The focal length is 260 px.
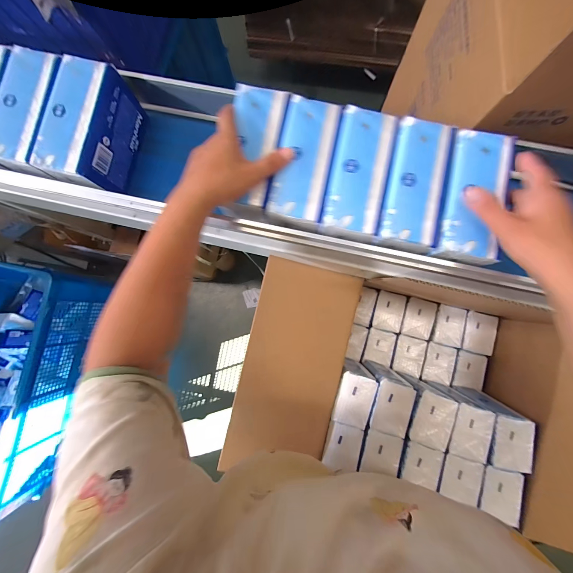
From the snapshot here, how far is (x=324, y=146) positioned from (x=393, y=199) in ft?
0.32

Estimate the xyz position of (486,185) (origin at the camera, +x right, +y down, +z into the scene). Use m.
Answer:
(0.214, -0.108, 0.286)

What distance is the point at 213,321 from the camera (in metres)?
1.22

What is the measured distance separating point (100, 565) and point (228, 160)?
30.7 centimetres

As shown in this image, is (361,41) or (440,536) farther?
(361,41)

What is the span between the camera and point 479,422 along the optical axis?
45.1 cm

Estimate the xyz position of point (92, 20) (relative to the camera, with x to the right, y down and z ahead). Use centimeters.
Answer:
(-46.4, -63.6, 62.8)

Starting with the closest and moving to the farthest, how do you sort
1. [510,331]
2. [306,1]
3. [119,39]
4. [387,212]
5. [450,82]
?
[387,212], [450,82], [510,331], [119,39], [306,1]

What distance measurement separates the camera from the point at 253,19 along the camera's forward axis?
103.5 cm

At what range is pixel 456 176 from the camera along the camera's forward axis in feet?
0.96

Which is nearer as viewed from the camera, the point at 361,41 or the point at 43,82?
the point at 43,82

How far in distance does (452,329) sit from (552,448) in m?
0.24

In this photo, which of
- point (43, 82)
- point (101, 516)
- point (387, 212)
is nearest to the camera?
point (101, 516)

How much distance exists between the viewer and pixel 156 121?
40.4 centimetres

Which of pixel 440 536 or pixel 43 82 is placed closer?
pixel 440 536

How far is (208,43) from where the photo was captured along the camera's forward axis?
101.1 centimetres

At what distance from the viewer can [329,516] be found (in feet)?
0.64

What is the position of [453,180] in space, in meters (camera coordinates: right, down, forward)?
(0.183, -0.116, 0.293)

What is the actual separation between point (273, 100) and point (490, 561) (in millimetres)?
442

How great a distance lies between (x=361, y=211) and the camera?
11.38 inches

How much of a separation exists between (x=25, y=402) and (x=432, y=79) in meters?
1.25

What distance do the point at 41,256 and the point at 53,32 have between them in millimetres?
695

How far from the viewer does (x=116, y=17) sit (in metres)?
0.68
